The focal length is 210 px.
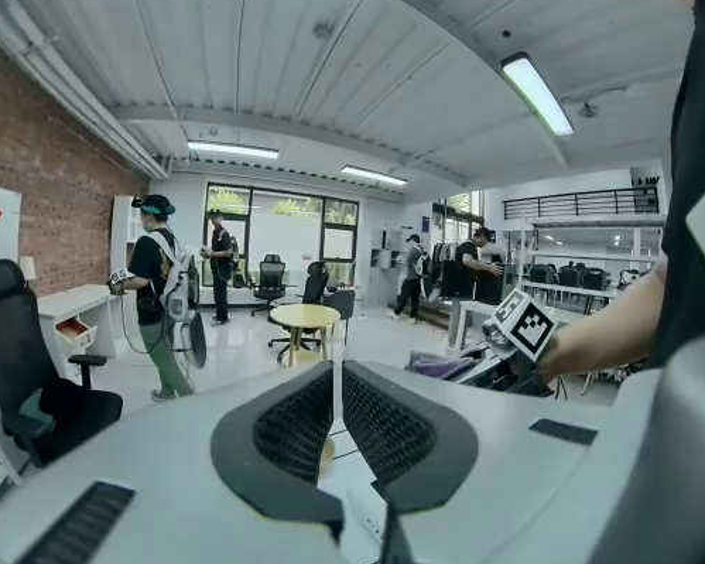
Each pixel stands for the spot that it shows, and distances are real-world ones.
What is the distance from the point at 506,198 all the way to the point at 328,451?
697.2cm

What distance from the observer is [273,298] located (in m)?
3.93

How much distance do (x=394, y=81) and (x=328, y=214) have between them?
3.51 m

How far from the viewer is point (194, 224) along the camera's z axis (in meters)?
3.58

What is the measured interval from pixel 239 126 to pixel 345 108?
132.9 centimetres

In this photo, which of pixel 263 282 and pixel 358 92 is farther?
pixel 263 282

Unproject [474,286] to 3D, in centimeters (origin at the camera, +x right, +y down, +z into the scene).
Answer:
(156.3, 7.7, 258.5)

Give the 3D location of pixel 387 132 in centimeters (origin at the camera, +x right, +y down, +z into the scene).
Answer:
(52.4, -206.4, 253.5)

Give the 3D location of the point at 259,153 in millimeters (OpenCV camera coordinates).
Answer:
(-1272, -1760, 2451)

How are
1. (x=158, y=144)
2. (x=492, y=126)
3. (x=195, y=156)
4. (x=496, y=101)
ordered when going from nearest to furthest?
(x=496, y=101) → (x=492, y=126) → (x=158, y=144) → (x=195, y=156)

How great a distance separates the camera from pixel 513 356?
0.835 feet

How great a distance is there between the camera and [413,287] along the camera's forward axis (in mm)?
4186

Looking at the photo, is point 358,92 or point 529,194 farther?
point 529,194

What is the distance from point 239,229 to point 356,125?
3.28 m

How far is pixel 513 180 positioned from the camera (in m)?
3.17

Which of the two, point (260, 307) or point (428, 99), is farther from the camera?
point (260, 307)

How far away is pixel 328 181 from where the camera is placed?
4588mm

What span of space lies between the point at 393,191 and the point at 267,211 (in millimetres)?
3165

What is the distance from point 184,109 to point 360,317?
4470mm

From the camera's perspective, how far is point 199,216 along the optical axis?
3.62 m

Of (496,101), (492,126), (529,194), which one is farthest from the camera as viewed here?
(529,194)

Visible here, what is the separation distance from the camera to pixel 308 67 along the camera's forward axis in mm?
1377

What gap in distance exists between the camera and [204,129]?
87.17 inches
